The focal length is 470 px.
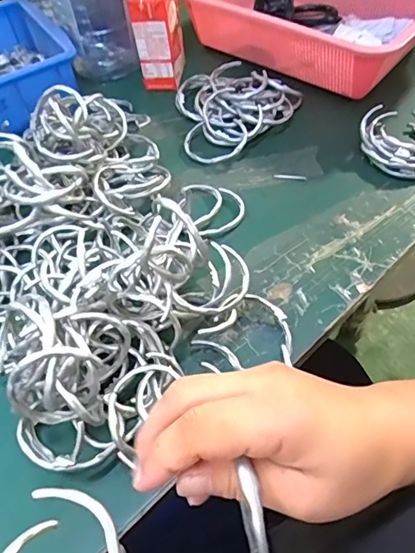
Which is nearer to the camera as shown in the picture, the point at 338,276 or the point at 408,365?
the point at 338,276

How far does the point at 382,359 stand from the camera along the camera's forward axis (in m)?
1.106

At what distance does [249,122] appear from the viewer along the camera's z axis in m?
0.487

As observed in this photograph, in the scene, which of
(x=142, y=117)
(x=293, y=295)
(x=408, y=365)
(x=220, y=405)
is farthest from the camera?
(x=408, y=365)

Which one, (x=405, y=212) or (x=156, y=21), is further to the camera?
(x=156, y=21)

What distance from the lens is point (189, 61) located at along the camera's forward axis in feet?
1.947

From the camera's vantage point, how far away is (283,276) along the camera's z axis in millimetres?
392

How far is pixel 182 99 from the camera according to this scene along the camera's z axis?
0.525m

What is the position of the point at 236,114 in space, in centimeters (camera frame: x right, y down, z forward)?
(3.1, -17.2, 49.5)

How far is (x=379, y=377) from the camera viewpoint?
3.561 ft

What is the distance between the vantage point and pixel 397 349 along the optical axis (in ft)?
3.674

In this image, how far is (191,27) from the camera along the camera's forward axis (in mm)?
588

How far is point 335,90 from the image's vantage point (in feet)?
1.700

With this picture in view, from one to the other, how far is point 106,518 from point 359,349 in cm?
99.1

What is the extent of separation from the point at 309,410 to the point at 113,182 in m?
0.325

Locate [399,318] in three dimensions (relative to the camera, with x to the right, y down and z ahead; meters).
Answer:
(0.468, 0.101, 1.145)

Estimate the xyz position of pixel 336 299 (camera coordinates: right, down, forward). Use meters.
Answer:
(0.104, 0.018, 0.377)

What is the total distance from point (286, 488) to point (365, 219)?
284 millimetres

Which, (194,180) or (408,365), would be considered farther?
(408,365)

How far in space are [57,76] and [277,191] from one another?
0.875 feet

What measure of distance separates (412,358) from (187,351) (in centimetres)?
91.5

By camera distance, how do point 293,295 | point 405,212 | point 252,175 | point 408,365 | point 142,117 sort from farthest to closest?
1. point 408,365
2. point 142,117
3. point 252,175
4. point 405,212
5. point 293,295

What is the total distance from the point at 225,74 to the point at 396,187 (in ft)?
0.790
